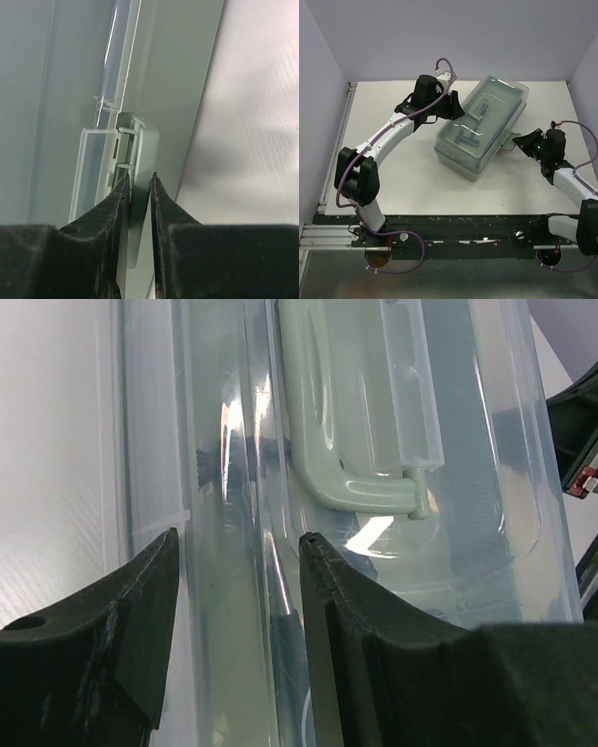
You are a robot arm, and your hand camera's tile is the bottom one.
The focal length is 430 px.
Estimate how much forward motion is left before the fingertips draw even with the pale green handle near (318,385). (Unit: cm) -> Close to 5.4 centimetres.
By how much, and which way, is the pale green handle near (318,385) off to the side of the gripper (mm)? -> Just about 27 millimetres right.
